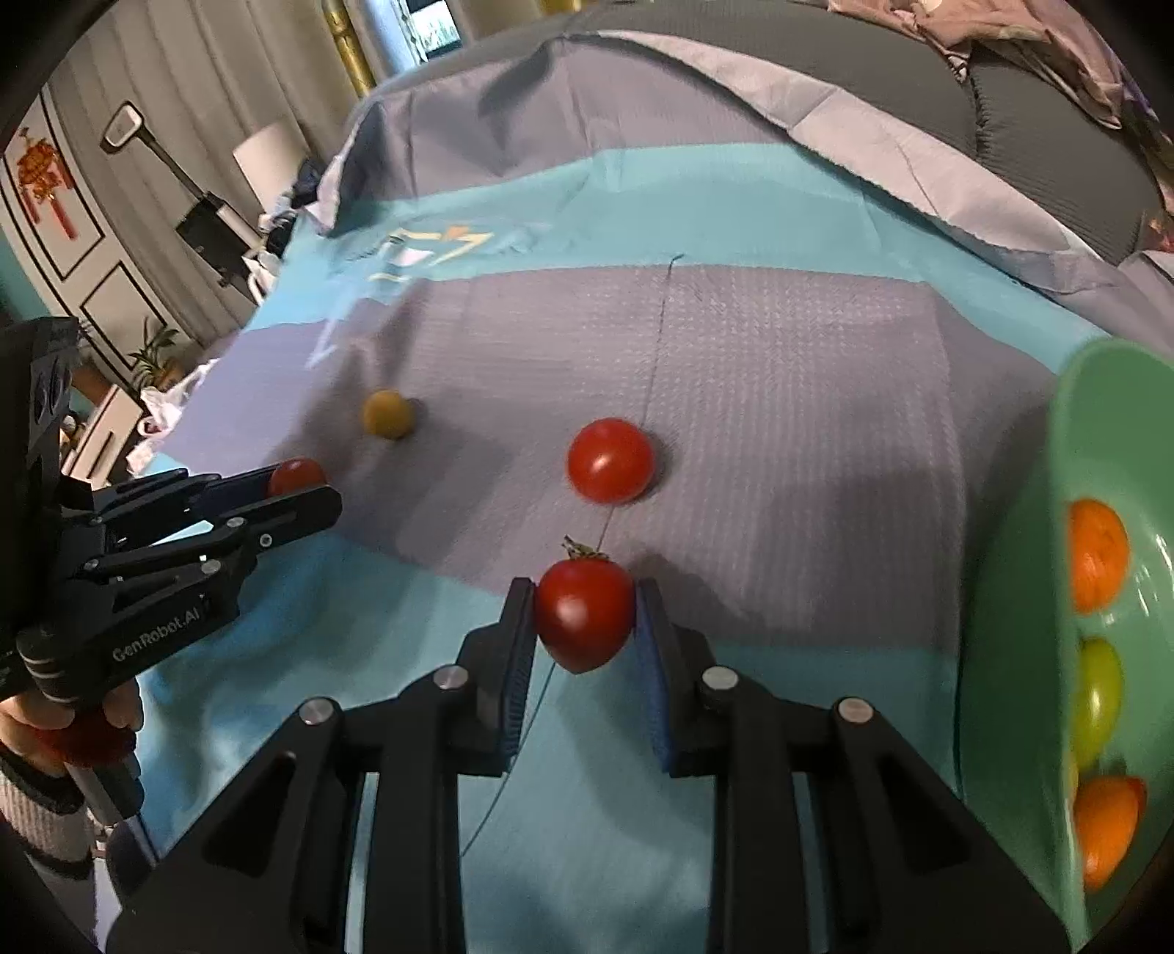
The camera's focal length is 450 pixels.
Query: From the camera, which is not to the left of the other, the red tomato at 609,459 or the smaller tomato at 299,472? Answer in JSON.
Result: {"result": "the red tomato"}
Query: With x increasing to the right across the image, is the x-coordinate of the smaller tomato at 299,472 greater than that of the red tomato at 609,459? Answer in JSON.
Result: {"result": "no"}
